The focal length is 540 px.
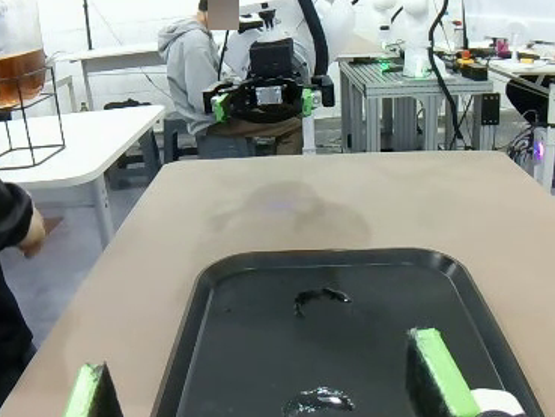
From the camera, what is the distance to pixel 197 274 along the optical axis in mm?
526

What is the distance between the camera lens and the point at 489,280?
0.521 meters

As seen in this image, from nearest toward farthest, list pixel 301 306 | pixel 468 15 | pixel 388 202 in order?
1. pixel 301 306
2. pixel 388 202
3. pixel 468 15

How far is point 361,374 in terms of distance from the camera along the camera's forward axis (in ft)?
1.325

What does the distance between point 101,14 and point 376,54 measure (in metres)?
2.226

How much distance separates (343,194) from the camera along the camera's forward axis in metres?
0.754

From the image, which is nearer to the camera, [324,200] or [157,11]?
[324,200]

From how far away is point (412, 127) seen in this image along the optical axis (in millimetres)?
2630

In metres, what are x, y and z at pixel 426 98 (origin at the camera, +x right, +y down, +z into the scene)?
(0.683, -0.501, 2.386)

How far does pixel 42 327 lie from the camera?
81.33 inches

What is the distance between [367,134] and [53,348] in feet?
7.500

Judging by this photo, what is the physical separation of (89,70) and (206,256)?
3407 millimetres

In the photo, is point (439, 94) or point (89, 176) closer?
point (89, 176)

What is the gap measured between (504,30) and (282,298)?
2.301 metres

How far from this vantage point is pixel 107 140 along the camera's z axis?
1.068 m

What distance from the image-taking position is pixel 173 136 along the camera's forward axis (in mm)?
3310

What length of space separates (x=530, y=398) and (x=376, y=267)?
0.238 metres

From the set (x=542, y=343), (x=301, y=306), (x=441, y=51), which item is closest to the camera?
(x=542, y=343)

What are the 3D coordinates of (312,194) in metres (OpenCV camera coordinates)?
(0.049, -0.019, 0.759)

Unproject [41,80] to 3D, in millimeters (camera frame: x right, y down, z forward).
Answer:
(-451, -247, 954)

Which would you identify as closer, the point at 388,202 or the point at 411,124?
the point at 388,202

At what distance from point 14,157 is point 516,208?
0.921 meters

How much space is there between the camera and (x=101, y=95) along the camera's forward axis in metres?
3.764
